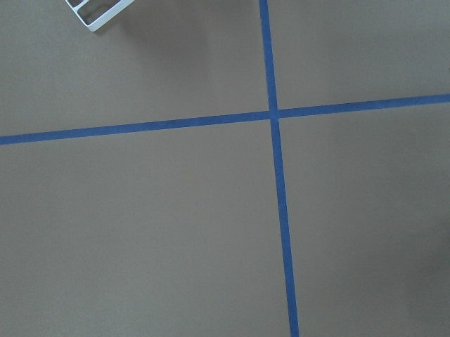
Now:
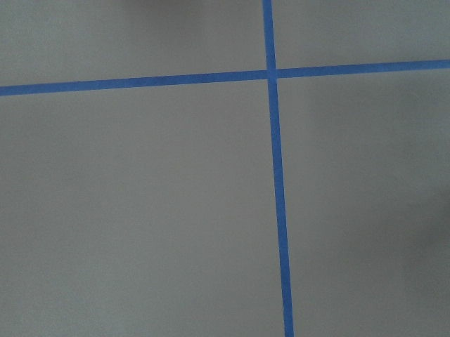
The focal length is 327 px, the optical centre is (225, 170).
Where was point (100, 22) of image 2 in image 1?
[117, 72]
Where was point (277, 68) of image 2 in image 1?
[279, 109]
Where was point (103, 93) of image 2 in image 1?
[120, 137]
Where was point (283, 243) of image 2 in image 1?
[288, 273]
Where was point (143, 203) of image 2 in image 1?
[157, 236]
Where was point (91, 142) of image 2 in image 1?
[110, 181]
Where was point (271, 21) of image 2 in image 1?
[272, 65]
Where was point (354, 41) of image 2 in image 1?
[352, 81]
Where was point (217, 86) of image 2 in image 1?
[223, 126]
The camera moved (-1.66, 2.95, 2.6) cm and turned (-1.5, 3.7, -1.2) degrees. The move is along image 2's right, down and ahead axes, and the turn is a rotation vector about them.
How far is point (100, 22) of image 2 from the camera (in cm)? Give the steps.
In image 1: (117, 72)
Lens distortion: small
Corrected for the turn = (117, 72) rotated by (1.5, -3.7, 1.2) degrees = (94, 58)
Parallax in y = 58 − 22 = 36 px
Pixels from centre = 58 − 170 = -112 px
Depth = (focal length × move down − pixels from centre × move ahead) / parallax = (327 × 2.95 − (-112) × 2.6) / 36 = (964.65 − (-291.2)) / 36 = 1255.85 / 36 = 34.9 cm
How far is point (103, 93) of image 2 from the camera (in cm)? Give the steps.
In image 1: (120, 137)
Lens distortion: small
Corrected for the turn = (120, 137) rotated by (1.5, -3.7, 1.2) degrees = (97, 125)
Parallax in y = 125 − 93 = 32 px
Pixels from centre = 125 − 170 = -45 px
Depth = (focal length × move down − pixels from centre × move ahead) / parallax = (327 × 2.95 − (-45) × 2.6) / 32 = (964.65 − (-117)) / 32 = 1081.65 / 32 = 33.8 cm
